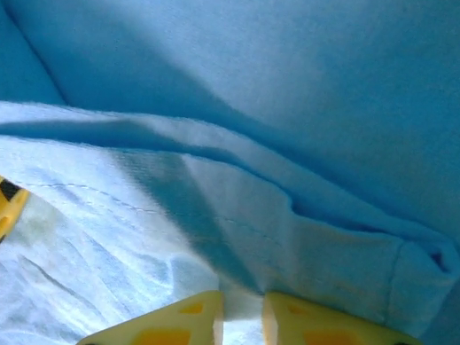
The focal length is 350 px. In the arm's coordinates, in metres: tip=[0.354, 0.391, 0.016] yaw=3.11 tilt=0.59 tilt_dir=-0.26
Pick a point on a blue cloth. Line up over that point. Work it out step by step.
Blue cloth: pixel (298, 126)
Spot straight below the gripper: (252, 299)
Gap right in the image ~ 0.012 m
Gap up in the image ~ 0.049 m
Image right, in the arm's axes = (cos(yaw), sin(yaw)) = (cos(3.11), sin(3.11)) = (-1.000, 0.032)
Image up, in the arm's axes = (-sin(yaw), cos(yaw)) = (-0.032, -1.000)
Move = gap right * image right + gap up * image up = 0.012 * (-1.000, 0.032) + 0.049 * (-0.032, -1.000) = (-0.014, -0.049) m
Goal = tip + move = (0.354, 0.391) + (-0.014, -0.049) = (0.340, 0.342) m
Distance to move = sqrt((-0.014)**2 + (-0.049)**2) = 0.051 m
Already lined up (within 0.02 m)? 0.051 >= 0.02, so no
